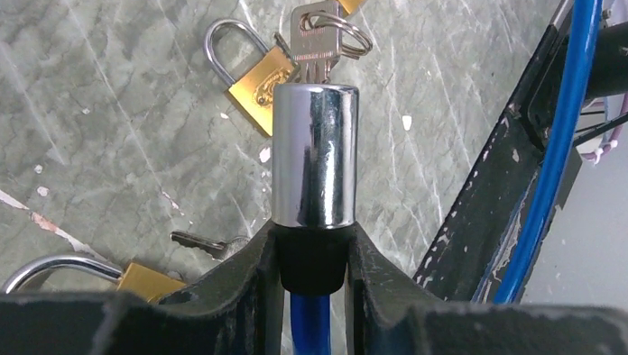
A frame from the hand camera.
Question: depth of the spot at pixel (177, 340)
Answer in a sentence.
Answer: The distance between the lens and the spot at pixel (177, 340) is 4.6 cm.

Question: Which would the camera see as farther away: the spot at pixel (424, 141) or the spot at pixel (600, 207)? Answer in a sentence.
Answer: As for the spot at pixel (424, 141) and the spot at pixel (600, 207), the farther away is the spot at pixel (600, 207).

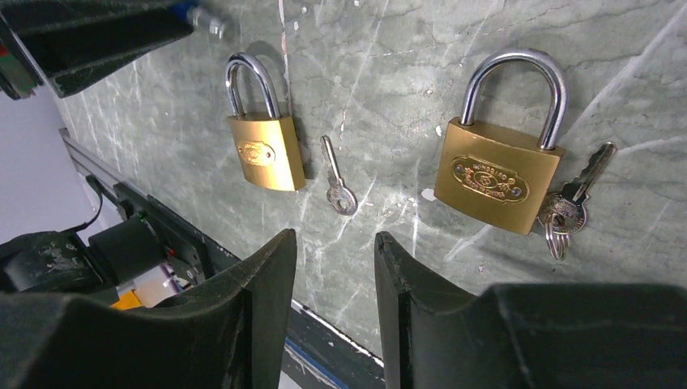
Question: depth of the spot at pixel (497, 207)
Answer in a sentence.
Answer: The distance between the lens and the spot at pixel (497, 207) is 12.0 cm.

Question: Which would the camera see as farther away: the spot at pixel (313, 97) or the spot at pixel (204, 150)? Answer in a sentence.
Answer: As for the spot at pixel (313, 97) and the spot at pixel (204, 150), the farther away is the spot at pixel (204, 150).

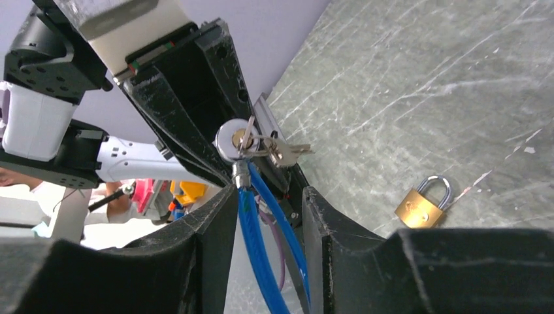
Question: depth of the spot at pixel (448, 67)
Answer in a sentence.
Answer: The distance between the lens and the spot at pixel (448, 67) is 37.5 cm.

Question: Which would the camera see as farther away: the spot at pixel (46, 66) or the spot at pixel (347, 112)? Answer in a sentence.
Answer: As for the spot at pixel (46, 66) and the spot at pixel (347, 112), the farther away is the spot at pixel (347, 112).

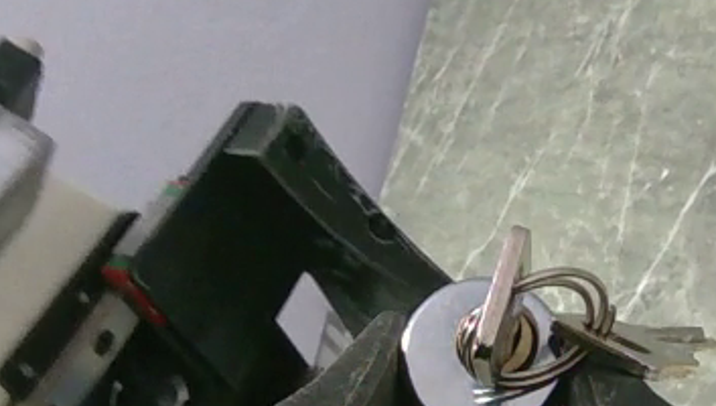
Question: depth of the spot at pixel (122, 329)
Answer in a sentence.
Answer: The distance between the lens and the spot at pixel (122, 329) is 21.7 cm.

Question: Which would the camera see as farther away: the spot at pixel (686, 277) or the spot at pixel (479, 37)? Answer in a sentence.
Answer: As for the spot at pixel (686, 277) and the spot at pixel (479, 37), the farther away is the spot at pixel (479, 37).

